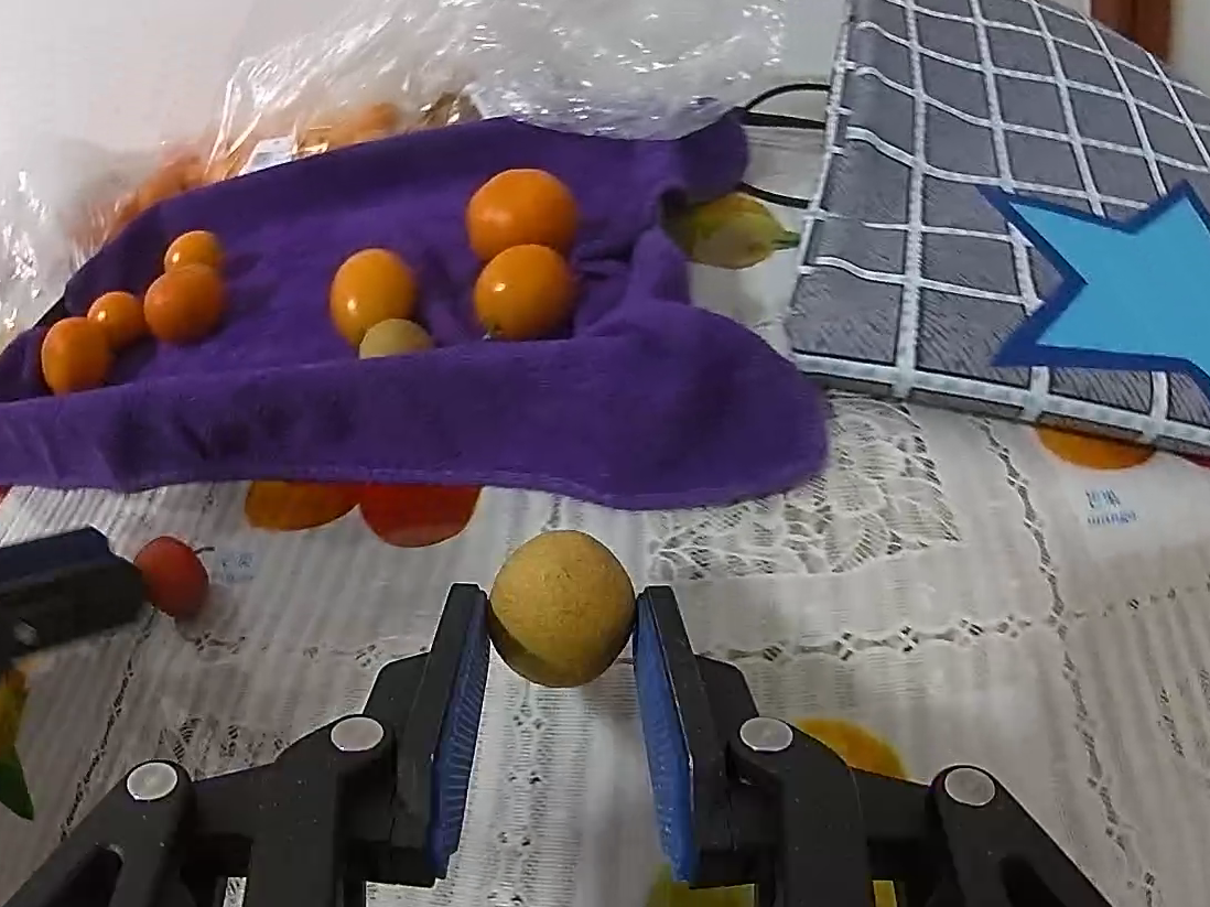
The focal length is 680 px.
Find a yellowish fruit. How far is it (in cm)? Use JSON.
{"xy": [562, 595], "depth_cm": 11.1}
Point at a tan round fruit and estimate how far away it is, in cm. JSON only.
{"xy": [385, 332], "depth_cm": 21.4}
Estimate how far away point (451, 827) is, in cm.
7.1
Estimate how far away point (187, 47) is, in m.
0.464
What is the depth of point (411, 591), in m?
0.169
